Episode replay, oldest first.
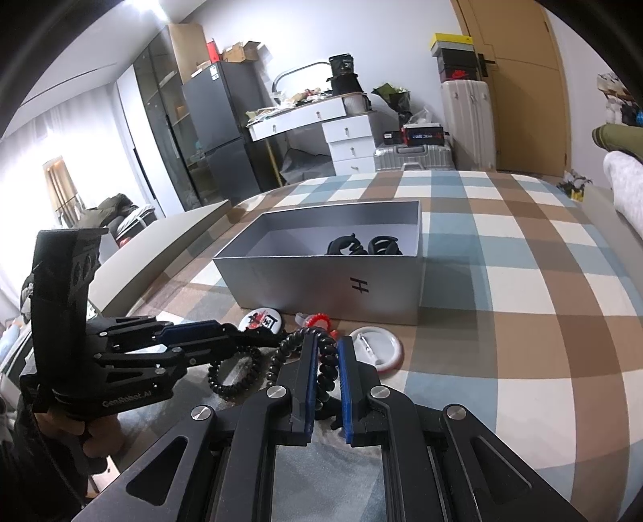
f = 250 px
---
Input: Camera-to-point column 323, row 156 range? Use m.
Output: Roughly 1.99 m.
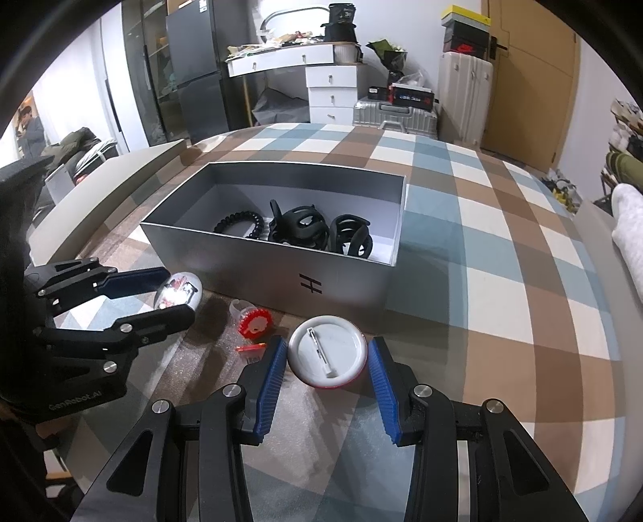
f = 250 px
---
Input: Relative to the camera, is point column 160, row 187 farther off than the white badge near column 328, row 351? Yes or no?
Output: Yes.
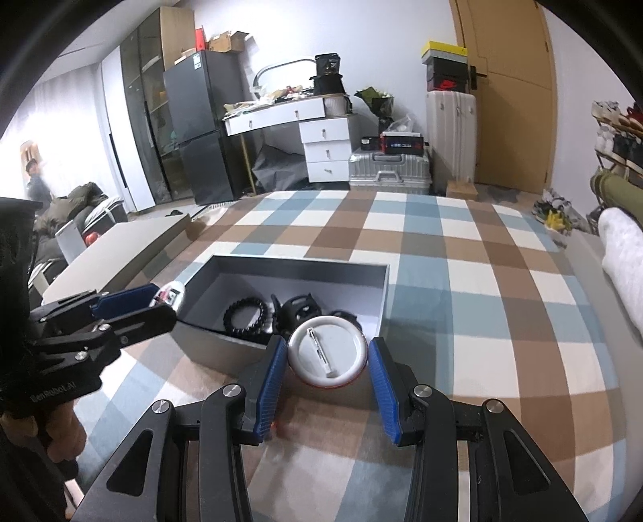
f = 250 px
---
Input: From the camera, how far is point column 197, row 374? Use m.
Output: Roughly 0.20 m.
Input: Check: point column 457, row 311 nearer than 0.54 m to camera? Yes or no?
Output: Yes.
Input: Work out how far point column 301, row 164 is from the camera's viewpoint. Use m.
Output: Roughly 1.78 m.
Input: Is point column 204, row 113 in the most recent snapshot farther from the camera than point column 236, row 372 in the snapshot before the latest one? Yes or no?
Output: Yes.
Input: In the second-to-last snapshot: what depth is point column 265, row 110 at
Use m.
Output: Roughly 1.55 m.
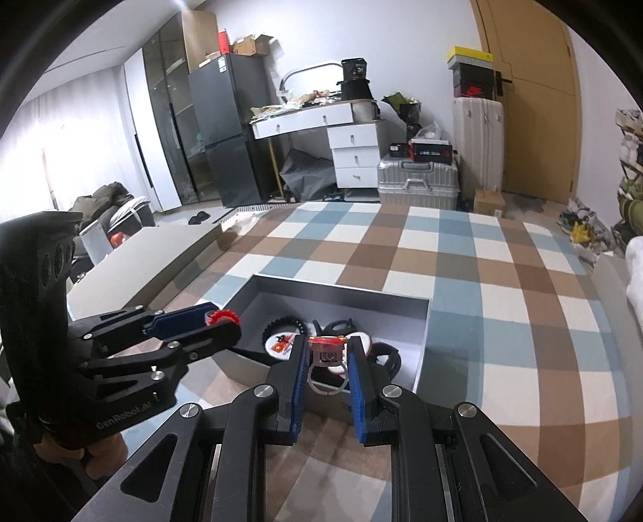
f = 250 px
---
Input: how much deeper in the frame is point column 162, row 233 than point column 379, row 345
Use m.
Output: Roughly 0.33 m.
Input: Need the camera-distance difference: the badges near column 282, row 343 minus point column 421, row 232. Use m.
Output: Roughly -0.17 m.
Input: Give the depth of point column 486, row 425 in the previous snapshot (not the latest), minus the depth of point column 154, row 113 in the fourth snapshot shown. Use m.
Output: -1.66 m.
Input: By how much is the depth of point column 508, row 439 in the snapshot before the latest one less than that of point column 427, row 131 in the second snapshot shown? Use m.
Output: 1.04 m.
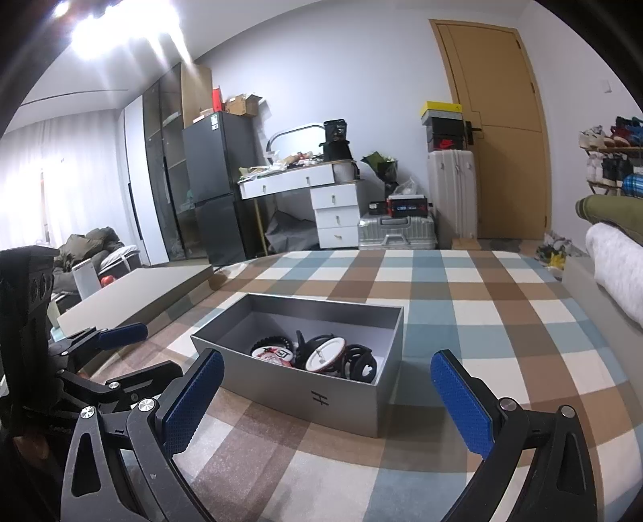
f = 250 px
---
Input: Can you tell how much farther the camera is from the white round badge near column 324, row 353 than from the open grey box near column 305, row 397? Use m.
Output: Roughly 0.04 m.
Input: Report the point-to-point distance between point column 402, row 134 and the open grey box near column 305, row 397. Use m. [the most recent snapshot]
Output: Roughly 2.08 m.
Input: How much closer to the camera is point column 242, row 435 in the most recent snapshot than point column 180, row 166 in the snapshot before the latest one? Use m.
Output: 1.95 m.
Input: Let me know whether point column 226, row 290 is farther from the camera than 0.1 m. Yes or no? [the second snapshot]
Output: Yes.
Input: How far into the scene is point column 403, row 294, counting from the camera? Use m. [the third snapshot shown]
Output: Roughly 0.26 m.
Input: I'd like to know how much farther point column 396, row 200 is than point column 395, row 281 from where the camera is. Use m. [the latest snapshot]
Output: Roughly 0.96 m.
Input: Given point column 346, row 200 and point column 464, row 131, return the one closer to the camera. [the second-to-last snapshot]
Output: Point column 464, row 131.
